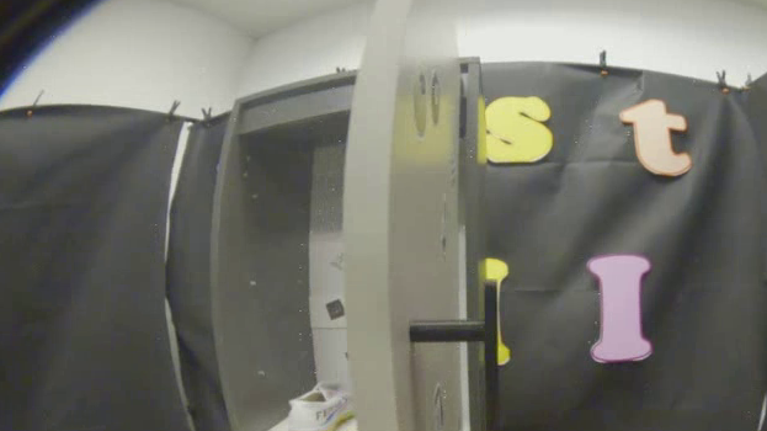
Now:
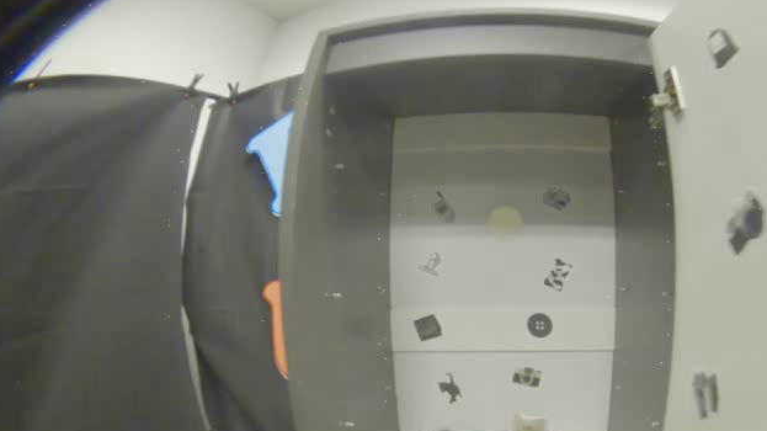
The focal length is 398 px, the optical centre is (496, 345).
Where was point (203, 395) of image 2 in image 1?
[184, 373]
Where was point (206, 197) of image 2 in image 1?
[186, 207]
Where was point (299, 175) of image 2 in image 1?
[223, 207]
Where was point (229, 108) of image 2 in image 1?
[205, 130]
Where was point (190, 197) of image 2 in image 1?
[172, 207]
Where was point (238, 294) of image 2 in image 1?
[211, 289]
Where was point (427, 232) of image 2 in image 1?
[332, 239]
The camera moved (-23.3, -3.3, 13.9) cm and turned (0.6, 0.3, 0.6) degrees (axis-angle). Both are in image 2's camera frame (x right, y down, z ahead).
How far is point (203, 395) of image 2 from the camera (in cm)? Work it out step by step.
In image 1: (184, 373)
Lens distortion: too large to triangulate
Depth by eye ≈ 85.3 cm
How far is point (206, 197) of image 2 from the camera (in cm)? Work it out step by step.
In image 1: (186, 207)
Lens distortion: too large to triangulate
Depth by eye ≈ 79.0 cm
